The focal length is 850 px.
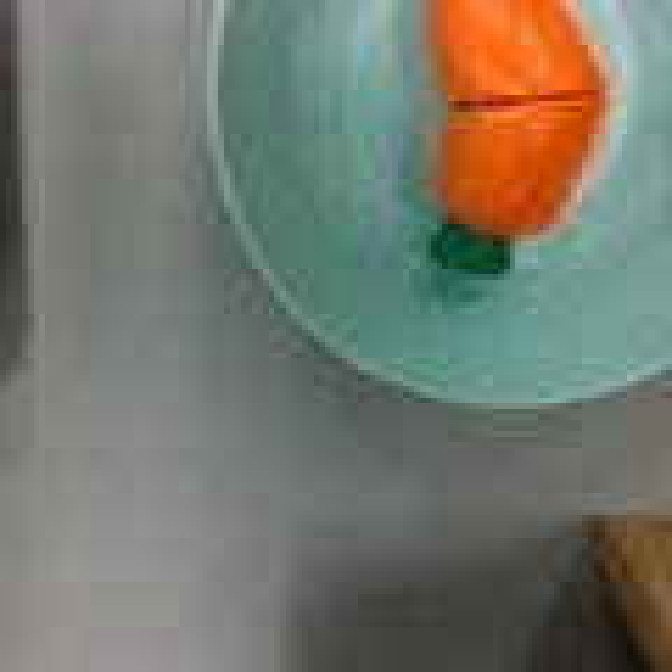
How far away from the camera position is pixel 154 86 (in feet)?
0.699

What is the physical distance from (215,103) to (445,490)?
133 millimetres

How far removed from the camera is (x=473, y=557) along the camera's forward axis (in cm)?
25.7

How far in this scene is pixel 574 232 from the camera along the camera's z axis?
0.718 ft

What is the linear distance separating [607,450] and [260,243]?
128 millimetres

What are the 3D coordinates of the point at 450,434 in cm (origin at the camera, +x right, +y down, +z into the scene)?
(2.5, 2.1, 24.4)

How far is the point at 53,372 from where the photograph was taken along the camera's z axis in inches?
9.22

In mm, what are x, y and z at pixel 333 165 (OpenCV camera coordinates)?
(-7, -49, 210)

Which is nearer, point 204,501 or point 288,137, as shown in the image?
point 288,137

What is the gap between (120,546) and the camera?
252 millimetres

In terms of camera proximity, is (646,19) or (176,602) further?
(176,602)

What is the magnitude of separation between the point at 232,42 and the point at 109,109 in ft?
0.196

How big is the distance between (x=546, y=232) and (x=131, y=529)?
0.145 m

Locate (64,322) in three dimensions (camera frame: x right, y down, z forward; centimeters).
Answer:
(-8.1, -1.1, 23.0)

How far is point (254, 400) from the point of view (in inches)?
9.40

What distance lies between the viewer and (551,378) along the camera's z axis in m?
0.193

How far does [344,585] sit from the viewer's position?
10.18 inches

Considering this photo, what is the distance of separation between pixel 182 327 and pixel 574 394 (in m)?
0.107

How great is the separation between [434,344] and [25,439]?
121 millimetres

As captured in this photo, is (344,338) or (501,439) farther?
(501,439)

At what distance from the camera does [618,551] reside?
23.6cm
